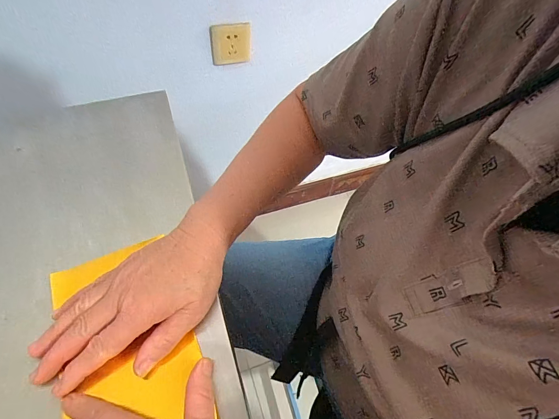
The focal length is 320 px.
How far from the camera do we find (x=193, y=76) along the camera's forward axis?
77.2 cm

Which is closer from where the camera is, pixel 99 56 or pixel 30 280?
pixel 30 280

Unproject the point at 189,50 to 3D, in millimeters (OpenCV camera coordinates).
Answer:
(-191, -339, 680)

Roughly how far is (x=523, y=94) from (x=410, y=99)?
0.080 metres

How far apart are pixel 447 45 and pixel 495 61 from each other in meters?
0.031

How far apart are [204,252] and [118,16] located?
1.646 feet

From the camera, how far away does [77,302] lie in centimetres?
27.2

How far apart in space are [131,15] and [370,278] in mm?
589

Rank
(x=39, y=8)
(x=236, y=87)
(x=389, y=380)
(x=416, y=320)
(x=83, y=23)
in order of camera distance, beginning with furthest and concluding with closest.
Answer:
1. (x=236, y=87)
2. (x=83, y=23)
3. (x=39, y=8)
4. (x=389, y=380)
5. (x=416, y=320)

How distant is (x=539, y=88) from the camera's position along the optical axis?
0.546ft

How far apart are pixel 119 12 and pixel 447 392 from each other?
67.4cm

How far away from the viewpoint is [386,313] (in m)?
0.240

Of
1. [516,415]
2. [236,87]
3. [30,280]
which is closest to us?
[516,415]

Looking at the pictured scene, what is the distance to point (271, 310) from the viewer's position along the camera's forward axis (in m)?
0.455

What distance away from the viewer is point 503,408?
18.6cm

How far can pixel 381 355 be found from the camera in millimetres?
260

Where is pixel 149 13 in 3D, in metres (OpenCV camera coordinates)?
(-0.226, -0.338, 0.553)

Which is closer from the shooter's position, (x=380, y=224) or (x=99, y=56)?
(x=380, y=224)

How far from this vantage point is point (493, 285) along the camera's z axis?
0.612 ft

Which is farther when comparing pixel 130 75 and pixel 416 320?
pixel 130 75

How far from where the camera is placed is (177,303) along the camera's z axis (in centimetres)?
26.1

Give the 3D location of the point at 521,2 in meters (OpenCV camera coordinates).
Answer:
(0.132, -0.113, 0.175)

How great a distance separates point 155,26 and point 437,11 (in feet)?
1.841
